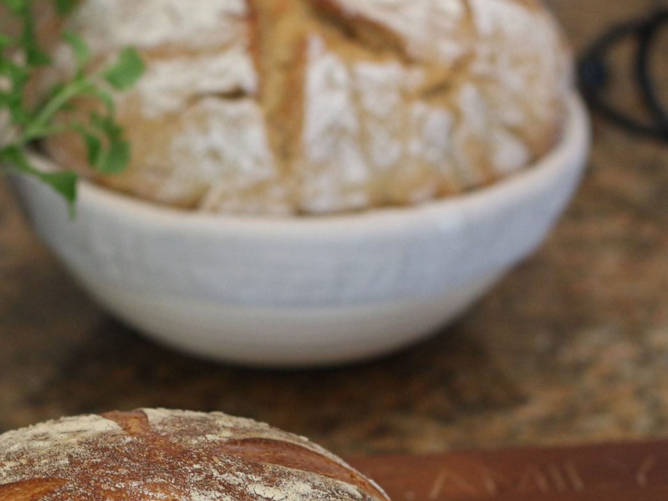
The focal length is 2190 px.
What is the depth value of the white ceramic bowl?
[1] 86.9 centimeters [2] 59.0 centimeters [3] 40.1 centimeters [4] 128.0 centimeters
Answer: [1] 86.9 centimeters
